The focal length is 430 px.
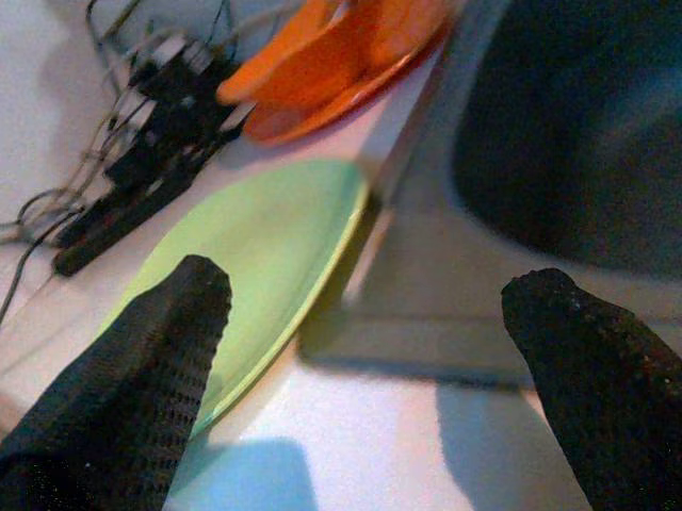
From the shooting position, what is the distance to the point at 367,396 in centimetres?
14.3

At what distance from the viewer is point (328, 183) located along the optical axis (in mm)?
254

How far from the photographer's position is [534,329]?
0.086 metres

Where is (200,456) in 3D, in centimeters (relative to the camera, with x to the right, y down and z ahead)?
(-5.7, 8.7, 17.6)

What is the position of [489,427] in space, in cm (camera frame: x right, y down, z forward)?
(4.0, 4.8, 11.1)

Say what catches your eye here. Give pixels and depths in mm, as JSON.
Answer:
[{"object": "green plate", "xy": [256, 235], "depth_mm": 279}, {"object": "orange bowl", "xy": [342, 53], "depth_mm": 340}]

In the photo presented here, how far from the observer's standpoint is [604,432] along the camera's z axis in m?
0.066

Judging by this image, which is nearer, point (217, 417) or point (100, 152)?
point (217, 417)

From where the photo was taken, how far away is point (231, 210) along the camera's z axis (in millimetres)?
332

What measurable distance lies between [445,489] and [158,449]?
0.252ft

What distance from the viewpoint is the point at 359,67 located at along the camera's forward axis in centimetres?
36.5

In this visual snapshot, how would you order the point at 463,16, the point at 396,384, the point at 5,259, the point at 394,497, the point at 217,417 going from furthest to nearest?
the point at 5,259, the point at 463,16, the point at 217,417, the point at 396,384, the point at 394,497

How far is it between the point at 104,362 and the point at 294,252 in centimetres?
17.0

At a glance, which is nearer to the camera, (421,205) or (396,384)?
(396,384)

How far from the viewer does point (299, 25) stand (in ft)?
1.486

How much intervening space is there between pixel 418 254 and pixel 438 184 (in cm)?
4.5

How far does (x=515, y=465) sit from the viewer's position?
10.1 cm

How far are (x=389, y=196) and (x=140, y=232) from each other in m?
0.404
